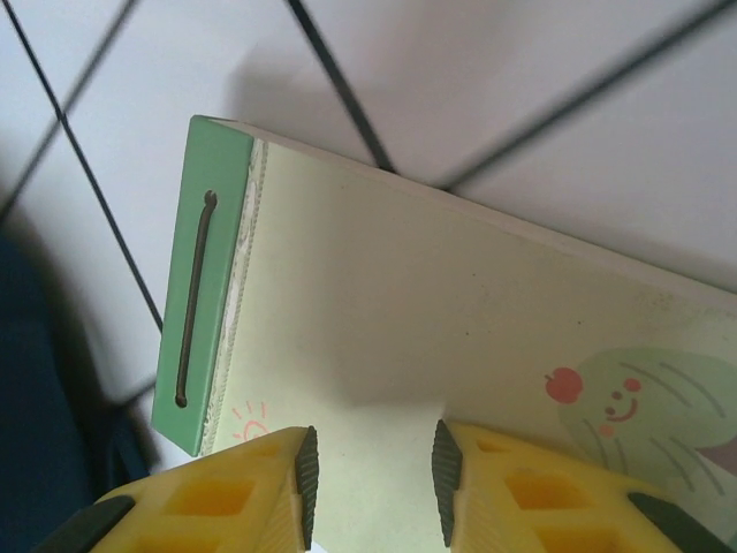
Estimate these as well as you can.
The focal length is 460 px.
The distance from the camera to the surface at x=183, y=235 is 11.3 cm.
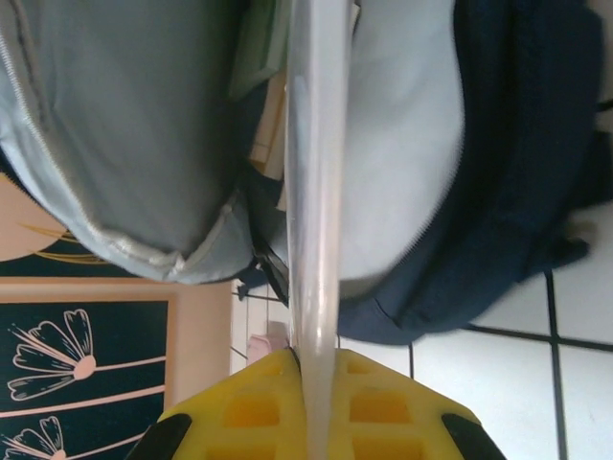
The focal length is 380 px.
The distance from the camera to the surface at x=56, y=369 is 63.4 cm.
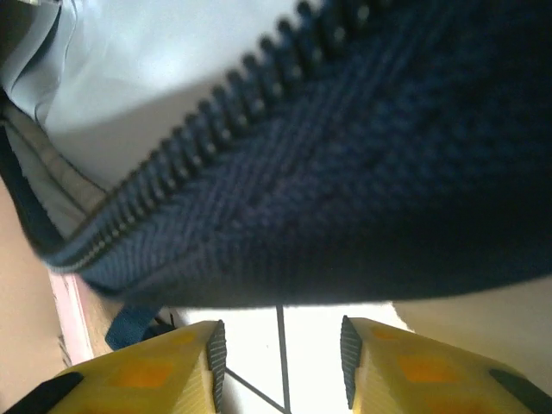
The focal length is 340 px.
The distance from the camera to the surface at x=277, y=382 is 14.5 cm.
